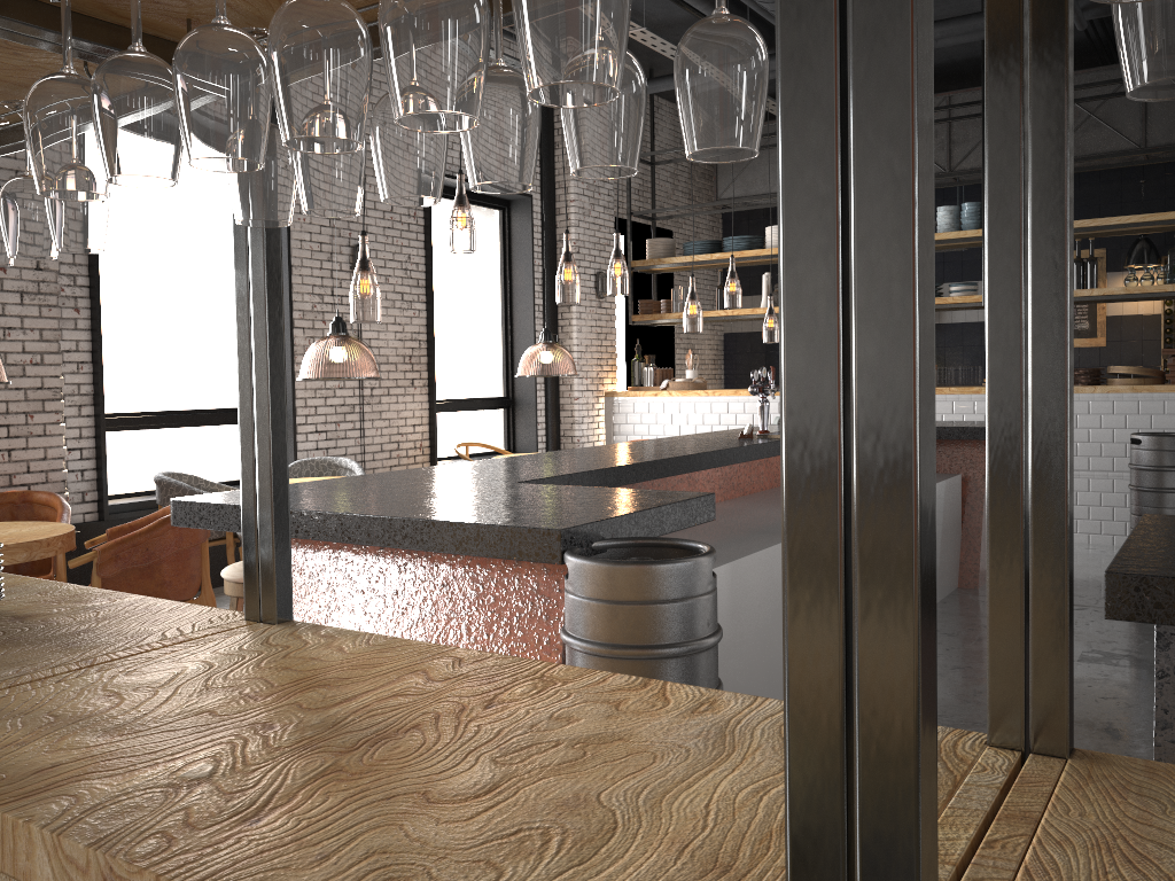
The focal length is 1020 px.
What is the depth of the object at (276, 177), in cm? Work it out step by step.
Edges: (272, 81), (261, 226)
True size ≈ 21.1 cm
Size in pixels = √((272 − 261)² + (226 − 81)²) = 145 px
Distance = focal length × true size / size in pixels = 1020 × 21.1 / 145 = 148.4 cm
